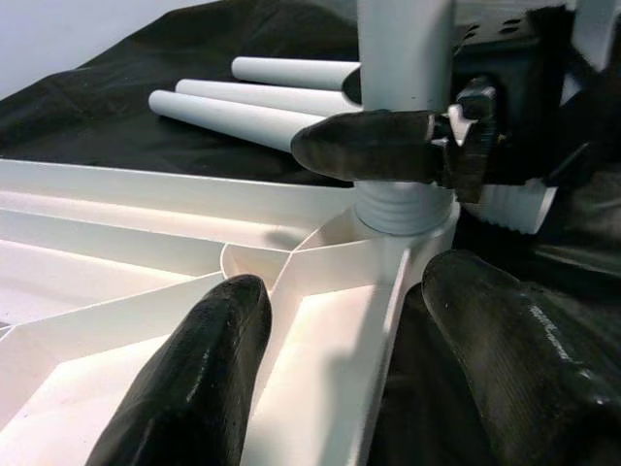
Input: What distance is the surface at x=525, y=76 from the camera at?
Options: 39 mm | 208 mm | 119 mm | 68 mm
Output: 119 mm
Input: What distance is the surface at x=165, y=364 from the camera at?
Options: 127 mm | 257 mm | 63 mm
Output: 63 mm
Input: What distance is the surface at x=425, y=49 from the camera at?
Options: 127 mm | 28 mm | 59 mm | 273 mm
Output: 127 mm
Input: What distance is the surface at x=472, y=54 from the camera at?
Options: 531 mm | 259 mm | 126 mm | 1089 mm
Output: 126 mm
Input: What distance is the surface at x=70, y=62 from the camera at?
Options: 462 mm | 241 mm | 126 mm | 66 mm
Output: 462 mm
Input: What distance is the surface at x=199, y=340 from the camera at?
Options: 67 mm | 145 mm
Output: 67 mm
